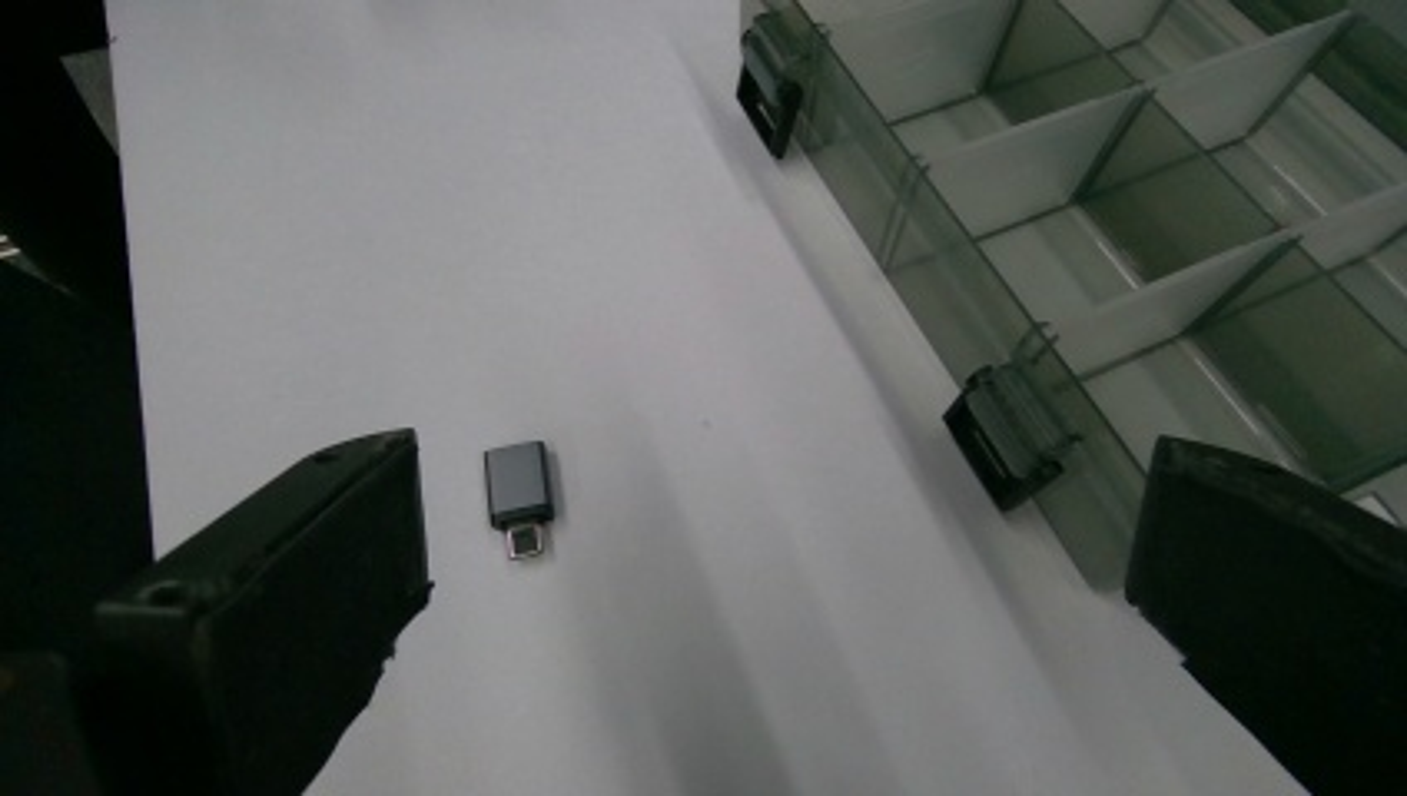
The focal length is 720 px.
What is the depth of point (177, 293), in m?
0.20
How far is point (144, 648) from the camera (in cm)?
5.3
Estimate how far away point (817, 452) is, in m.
0.18
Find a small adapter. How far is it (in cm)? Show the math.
Position in the image: (516, 465)
Opposite edges: (515, 447), (525, 556)
Span in the image = √((525 - 515)² + (556 - 447)²) = 109 px
Actual span ≈ 2.5 cm
Distance = focal length × actual span / span in the image = 720 × 2.5 / 109 = 16.5 cm
